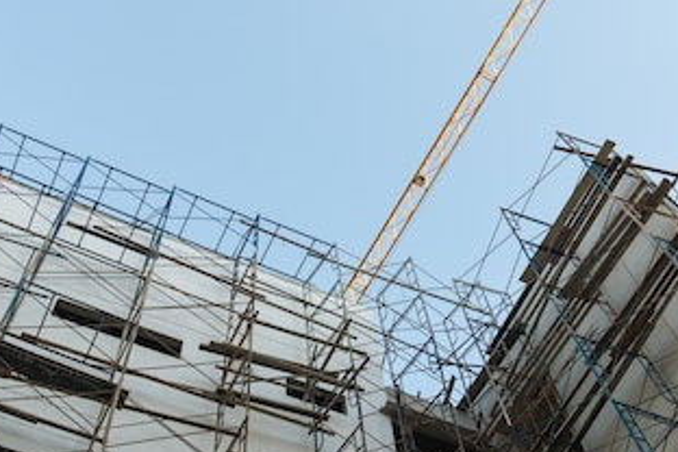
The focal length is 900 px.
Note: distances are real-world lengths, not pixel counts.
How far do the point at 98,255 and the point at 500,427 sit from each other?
8875 mm

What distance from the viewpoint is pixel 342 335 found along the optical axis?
17.9 metres

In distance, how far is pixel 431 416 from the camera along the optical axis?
1894 cm

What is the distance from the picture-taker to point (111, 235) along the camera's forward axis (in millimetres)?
18545

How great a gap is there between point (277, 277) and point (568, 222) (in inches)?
266

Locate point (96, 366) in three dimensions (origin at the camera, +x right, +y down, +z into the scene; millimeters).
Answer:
(-3845, 2226, 14030)

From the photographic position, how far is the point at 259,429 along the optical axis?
50.2 ft

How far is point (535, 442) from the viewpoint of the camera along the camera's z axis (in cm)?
1737

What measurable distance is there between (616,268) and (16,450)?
1134cm

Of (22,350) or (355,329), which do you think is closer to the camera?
(22,350)

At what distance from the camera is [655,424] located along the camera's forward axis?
14.6m

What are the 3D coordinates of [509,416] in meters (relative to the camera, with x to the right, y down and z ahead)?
(3.38, 3.82, 18.37)

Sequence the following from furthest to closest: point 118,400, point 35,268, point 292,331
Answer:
1. point 292,331
2. point 35,268
3. point 118,400

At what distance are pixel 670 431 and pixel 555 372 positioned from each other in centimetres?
490

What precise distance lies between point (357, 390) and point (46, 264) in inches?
247

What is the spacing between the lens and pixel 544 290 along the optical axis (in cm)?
1879

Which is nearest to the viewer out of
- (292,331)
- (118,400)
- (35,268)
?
(118,400)

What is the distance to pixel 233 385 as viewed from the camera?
609 inches

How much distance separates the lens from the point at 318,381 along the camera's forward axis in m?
16.9

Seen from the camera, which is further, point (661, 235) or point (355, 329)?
point (355, 329)

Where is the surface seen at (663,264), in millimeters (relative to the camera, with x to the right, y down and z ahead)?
(5194, 622, 15019)

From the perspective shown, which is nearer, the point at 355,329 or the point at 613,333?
the point at 613,333

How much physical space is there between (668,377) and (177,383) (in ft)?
26.1
